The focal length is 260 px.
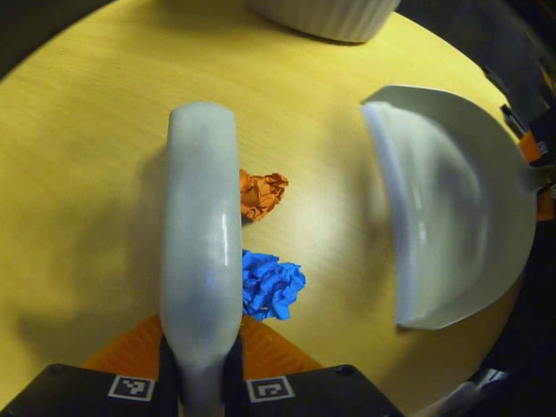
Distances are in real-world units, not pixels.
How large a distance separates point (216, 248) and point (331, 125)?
0.183m

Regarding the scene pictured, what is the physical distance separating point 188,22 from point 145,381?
1.171ft

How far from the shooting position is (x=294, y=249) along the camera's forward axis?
0.197 meters

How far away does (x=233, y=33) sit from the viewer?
22.6cm

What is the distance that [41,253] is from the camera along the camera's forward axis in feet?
0.458

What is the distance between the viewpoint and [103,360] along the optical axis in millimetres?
71

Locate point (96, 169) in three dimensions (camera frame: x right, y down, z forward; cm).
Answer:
(-13.9, -3.5, 16.3)

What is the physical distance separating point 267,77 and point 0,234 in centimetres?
31.1

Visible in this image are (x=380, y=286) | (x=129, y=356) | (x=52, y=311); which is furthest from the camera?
(x=380, y=286)

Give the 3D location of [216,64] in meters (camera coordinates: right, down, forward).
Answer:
(-0.050, -0.160, 0.211)

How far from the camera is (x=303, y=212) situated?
0.204 m

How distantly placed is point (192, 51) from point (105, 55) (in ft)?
0.317

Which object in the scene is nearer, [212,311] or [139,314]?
[212,311]

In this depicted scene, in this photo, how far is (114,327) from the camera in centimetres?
14.7

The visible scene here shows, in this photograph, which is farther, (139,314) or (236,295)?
(139,314)

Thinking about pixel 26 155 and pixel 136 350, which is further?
pixel 26 155

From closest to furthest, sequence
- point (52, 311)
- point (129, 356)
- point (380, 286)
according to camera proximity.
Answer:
point (129, 356) < point (52, 311) < point (380, 286)

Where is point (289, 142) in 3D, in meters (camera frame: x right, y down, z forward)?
(0.012, -0.062, 0.213)

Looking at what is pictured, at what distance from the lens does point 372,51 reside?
28.2cm

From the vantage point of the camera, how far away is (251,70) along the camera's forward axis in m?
0.219

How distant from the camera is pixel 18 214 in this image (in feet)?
0.445

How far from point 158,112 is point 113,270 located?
0.153 metres
